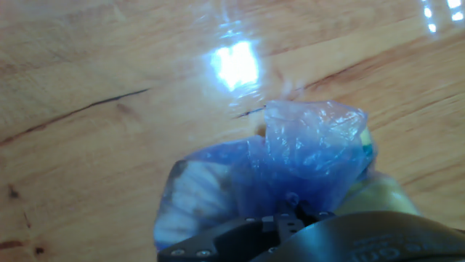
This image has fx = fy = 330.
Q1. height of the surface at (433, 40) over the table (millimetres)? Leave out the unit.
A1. 0

